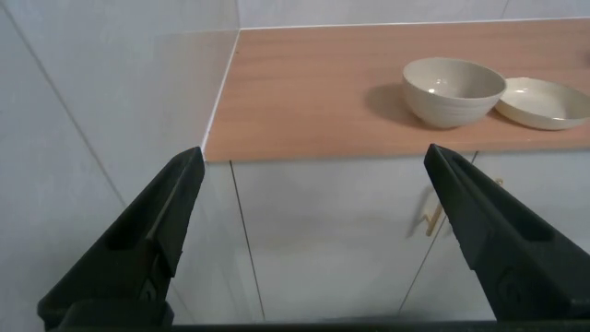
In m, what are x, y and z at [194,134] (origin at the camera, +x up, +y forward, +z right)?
(0.045, 0.373, -0.124)

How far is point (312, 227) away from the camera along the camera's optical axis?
21.51 inches

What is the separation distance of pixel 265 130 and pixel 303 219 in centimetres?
18.0

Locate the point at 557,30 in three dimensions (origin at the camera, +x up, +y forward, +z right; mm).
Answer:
(398, 841, 748)

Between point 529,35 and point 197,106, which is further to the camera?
point 529,35

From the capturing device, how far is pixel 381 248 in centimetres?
61.7

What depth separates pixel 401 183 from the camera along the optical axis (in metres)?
0.483

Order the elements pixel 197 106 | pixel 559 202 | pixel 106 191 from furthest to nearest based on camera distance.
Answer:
pixel 559 202 > pixel 197 106 > pixel 106 191

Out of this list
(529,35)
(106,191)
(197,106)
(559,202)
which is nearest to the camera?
(106,191)

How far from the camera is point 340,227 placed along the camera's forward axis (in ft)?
1.816

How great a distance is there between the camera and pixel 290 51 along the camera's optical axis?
2.327 feet

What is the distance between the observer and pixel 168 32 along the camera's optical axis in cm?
29.1

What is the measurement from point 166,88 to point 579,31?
1.128 metres

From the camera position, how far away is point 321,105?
50.3 cm

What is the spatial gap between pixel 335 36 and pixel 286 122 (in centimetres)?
45.2

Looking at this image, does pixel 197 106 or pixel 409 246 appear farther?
pixel 409 246

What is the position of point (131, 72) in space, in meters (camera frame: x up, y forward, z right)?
(0.074, 0.223, -0.123)

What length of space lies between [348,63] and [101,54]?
0.549 m

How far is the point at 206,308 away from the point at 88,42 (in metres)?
0.352

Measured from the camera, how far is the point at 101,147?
19.2cm

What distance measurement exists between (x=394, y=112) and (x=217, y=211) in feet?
1.067

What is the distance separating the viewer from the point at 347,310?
86.5 centimetres

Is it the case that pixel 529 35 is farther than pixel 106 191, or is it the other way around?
pixel 529 35
